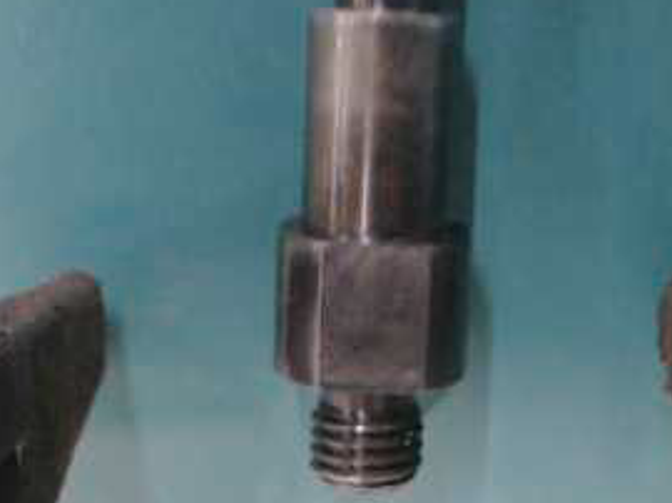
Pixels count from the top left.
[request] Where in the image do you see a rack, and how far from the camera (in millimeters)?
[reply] Rack not visible
[request] Estimate depth: the shaft. Use millimeters. No need to be exact.
[reply] 155
[request] the depth at pixel x=384, y=85? Use millimeters. No need to be exact.
[reply] 154
